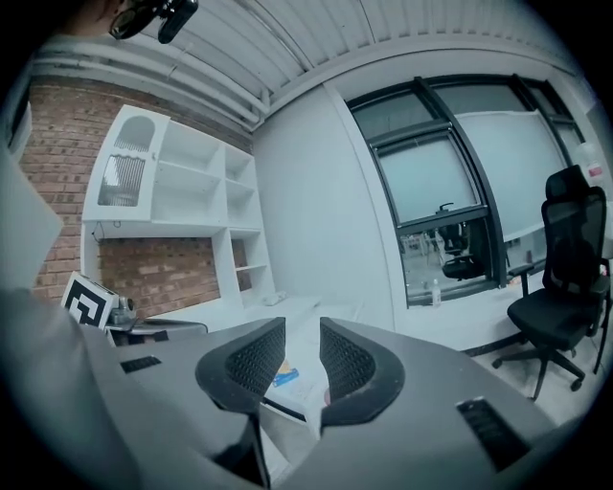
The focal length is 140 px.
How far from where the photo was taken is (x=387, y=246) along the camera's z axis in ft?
2.865

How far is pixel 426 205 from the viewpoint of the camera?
978mm

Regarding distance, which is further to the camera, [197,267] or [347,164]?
[347,164]

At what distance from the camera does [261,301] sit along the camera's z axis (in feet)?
2.672

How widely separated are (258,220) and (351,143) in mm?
931

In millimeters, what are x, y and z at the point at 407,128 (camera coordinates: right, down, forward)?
(910, -1035, 919)

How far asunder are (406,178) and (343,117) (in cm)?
75.6

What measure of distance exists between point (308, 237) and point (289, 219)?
0.794 ft

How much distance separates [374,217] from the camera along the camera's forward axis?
3.003 feet

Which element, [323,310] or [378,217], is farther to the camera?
[378,217]

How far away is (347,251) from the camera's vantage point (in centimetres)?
99.8

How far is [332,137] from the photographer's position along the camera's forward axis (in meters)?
1.027

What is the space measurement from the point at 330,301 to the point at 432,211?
1.117 m

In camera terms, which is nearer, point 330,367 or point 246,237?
point 330,367

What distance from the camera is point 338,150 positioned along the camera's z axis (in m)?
1.010

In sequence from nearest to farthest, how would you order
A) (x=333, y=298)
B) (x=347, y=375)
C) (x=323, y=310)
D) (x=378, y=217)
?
(x=347, y=375) < (x=323, y=310) < (x=378, y=217) < (x=333, y=298)

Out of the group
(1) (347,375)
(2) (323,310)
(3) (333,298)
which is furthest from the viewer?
(3) (333,298)

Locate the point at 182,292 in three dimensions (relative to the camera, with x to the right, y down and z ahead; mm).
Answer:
(-738, 287, 694)

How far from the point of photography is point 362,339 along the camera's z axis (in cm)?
7.1

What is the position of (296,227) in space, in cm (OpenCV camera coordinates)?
(-7.3, -14.5, 118.6)

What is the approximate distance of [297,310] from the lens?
0.660m

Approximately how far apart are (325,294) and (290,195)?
34.10 inches

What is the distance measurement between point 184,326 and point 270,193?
4.387ft
